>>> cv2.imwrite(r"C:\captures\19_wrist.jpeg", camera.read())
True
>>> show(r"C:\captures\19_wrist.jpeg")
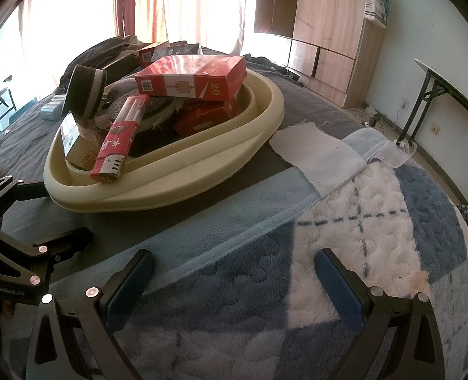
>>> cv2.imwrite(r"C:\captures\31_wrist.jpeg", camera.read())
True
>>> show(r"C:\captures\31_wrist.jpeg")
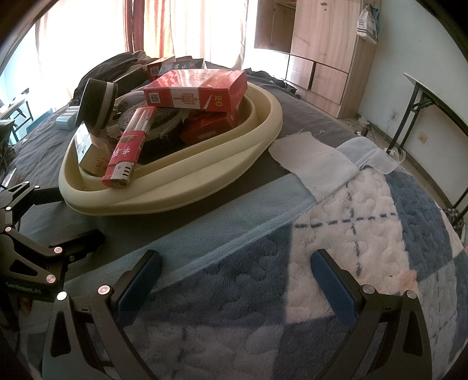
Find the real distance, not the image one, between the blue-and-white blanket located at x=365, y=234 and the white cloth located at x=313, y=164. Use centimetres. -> Approximately 9.2 cm.
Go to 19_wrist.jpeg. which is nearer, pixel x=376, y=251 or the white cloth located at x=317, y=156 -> Pixel x=376, y=251.
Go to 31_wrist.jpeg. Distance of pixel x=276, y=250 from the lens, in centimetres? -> Approximately 13.0 cm.
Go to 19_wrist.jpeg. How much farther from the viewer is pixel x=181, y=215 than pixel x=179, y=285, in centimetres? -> Approximately 4.2 cm.
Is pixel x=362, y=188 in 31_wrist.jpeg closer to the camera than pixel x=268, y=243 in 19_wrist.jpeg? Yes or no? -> No.
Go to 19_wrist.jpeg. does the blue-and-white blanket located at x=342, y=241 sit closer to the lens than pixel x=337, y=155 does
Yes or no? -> Yes.
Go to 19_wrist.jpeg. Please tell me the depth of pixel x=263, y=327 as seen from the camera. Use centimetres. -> Approximately 8.8 cm.
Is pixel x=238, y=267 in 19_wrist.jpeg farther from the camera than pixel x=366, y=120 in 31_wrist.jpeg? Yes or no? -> No.
